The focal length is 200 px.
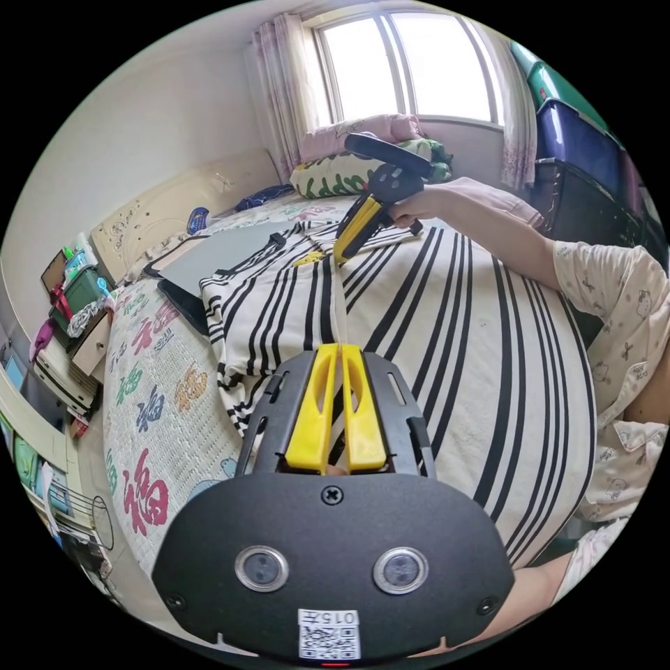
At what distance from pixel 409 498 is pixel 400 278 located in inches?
11.78

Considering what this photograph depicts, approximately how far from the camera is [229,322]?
0.930 ft

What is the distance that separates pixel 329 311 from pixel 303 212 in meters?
0.728

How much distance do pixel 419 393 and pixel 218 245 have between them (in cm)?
93.5

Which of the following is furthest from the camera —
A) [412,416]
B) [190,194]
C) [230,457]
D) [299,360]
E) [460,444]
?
[190,194]

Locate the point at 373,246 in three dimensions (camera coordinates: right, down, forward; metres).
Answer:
(0.071, -0.196, 0.369)

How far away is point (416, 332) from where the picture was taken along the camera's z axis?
219mm

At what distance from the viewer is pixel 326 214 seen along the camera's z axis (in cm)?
66.3

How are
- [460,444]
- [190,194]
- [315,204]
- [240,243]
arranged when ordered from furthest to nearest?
[190,194] → [315,204] → [240,243] → [460,444]

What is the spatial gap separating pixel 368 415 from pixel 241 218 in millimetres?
1534

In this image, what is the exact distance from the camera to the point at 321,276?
0.319m

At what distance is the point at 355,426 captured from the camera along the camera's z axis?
2.85 inches

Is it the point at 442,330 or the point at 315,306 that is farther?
the point at 315,306

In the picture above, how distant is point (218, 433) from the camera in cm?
18.6

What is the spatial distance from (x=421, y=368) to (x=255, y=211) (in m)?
1.533

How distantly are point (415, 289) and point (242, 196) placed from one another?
229.0 centimetres

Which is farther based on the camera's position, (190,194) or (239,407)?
(190,194)

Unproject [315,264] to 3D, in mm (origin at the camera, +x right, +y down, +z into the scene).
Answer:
(-41, -141, 342)

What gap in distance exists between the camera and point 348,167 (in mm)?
860

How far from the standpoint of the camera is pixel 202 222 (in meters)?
1.322

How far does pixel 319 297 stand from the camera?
280 mm

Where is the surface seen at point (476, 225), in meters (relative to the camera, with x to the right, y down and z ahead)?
(0.215, -0.181, 0.227)

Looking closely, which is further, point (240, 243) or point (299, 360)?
point (240, 243)
